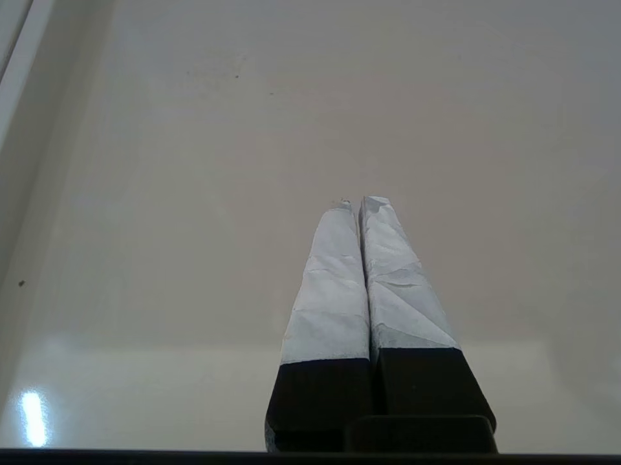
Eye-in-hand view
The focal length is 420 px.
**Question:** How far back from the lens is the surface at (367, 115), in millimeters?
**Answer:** The surface at (367, 115) sits 248 mm from the camera.

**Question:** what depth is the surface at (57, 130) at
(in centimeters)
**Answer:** The surface at (57, 130) appears at a camera distance of 25.8 cm.

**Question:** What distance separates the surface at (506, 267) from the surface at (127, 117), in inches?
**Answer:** The segment joining the surface at (506, 267) and the surface at (127, 117) has a length of 9.1 in.

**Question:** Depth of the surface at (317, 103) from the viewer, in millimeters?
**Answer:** Along the camera's viewing axis, the surface at (317, 103) is 253 mm out.

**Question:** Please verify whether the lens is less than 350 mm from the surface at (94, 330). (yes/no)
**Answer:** Yes.

